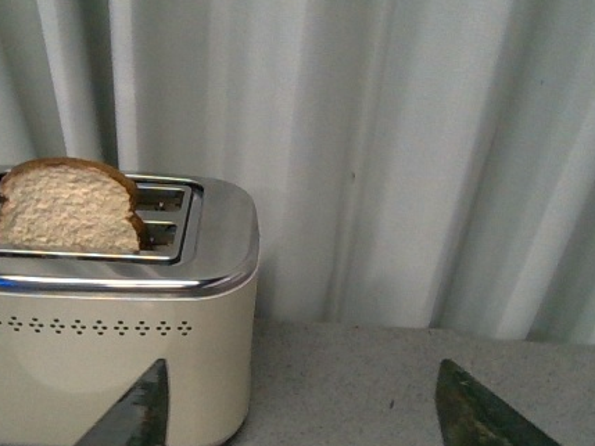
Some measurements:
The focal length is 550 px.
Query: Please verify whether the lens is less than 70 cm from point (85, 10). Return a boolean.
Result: true
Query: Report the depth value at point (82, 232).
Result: 36.3 cm
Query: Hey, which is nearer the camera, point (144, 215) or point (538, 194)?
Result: point (144, 215)
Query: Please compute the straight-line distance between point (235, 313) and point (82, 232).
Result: 11.7 cm
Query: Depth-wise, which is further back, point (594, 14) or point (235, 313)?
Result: point (594, 14)
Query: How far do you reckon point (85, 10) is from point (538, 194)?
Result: 44.6 cm
